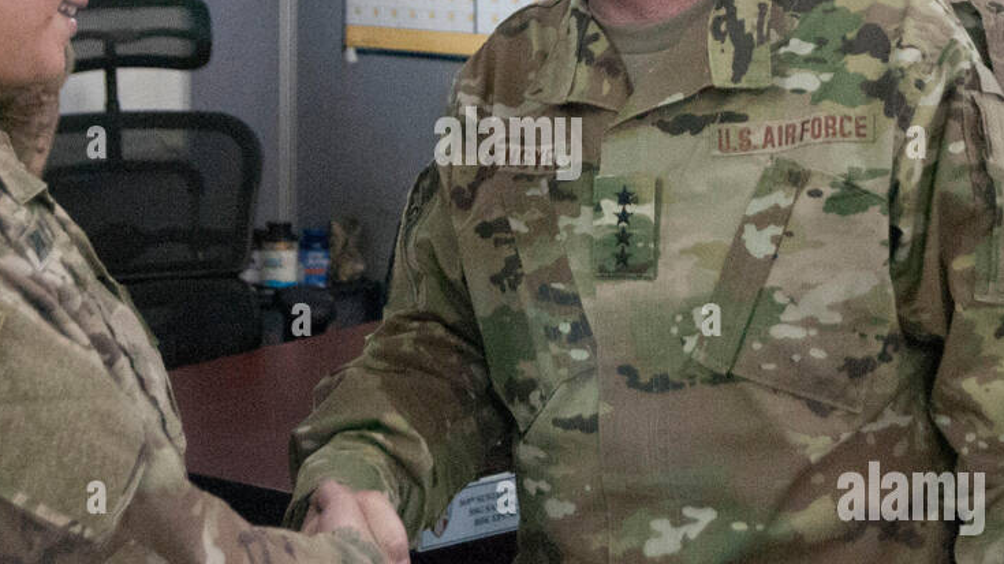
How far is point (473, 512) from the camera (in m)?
2.54
